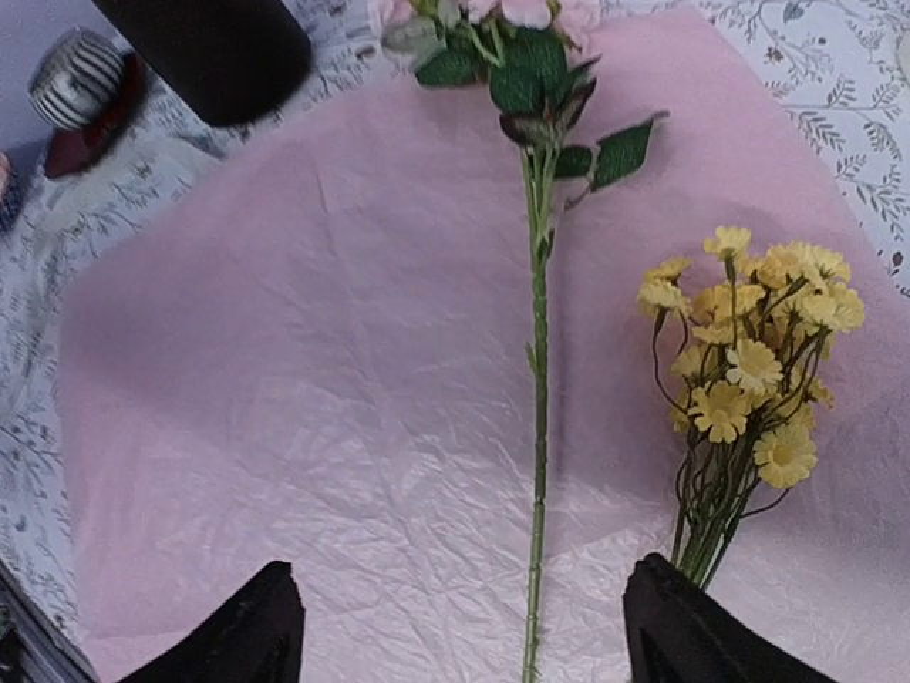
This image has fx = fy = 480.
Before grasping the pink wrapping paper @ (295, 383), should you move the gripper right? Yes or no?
no
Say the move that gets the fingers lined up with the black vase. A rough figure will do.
left: 14 cm, up: 14 cm
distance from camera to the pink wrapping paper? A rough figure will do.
23 cm
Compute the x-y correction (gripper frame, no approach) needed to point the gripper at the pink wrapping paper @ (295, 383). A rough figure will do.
left: 8 cm, down: 3 cm
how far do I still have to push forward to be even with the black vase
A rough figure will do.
23 cm
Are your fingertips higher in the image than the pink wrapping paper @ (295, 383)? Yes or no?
no
